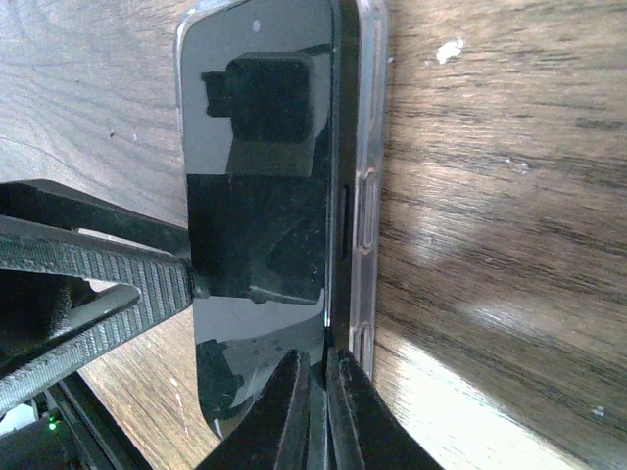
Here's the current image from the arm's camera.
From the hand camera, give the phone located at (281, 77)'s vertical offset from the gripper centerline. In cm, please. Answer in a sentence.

From the hand camera's perspective, the phone is offset from the gripper centerline by 6.7 cm up.

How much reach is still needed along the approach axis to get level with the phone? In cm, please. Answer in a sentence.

The along-axis distance from the fingertips to the phone works out to 2.9 cm.

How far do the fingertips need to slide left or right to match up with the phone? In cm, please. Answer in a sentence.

Relative to the jaws, the side-to-side position of the phone is 0.9 cm left.

